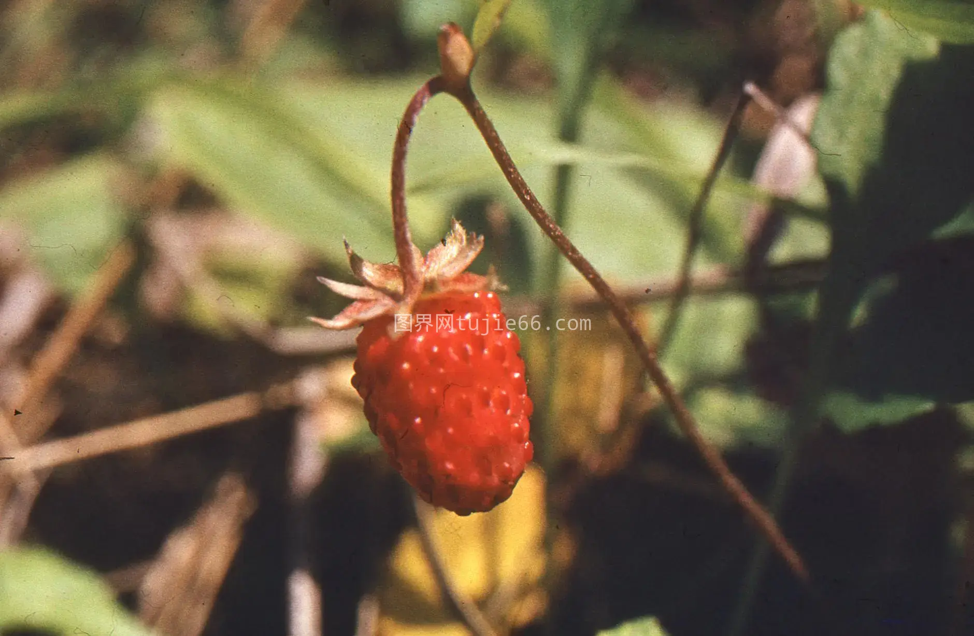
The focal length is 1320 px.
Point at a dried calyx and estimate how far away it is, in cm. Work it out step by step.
Pixel: (395, 279)
Edge pixels: (311, 320), (482, 248)
Apparent span = sqrt((482 - 311)^2 + (320 - 248)^2) = 186 px
Real span: about 1.2 cm
Depth = focal length * real span / apparent span = 1320 * 1.2 / 186 = 8.5 cm
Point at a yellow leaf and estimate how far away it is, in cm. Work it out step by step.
Pixel: (470, 565)
Edge pixels: (381, 623), (544, 518)
Apparent span = sqrt((544 - 381)^2 + (623 - 518)^2) = 194 px
Real span: about 1.7 cm
Depth = focal length * real span / apparent span = 1320 * 1.7 / 194 = 11.6 cm
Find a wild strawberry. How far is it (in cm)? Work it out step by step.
Pixel: (440, 377)
Edge pixels: (399, 269), (484, 508)
Apparent span = sqrt((484 - 399)^2 + (508 - 269)^2) = 254 px
Real span: about 1.6 cm
Depth = focal length * real span / apparent span = 1320 * 1.6 / 254 = 8.3 cm
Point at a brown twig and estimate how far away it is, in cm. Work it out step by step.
Pixel: (619, 316)
Edge pixels: (440, 32), (803, 578)
Apparent span = sqrt((803 - 440)^2 + (578 - 32)^2) = 656 px
Real span: about 4.4 cm
Depth = focal length * real span / apparent span = 1320 * 4.4 / 656 = 8.9 cm
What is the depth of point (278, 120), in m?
0.142
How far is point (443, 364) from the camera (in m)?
0.083
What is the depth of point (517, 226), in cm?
13.6
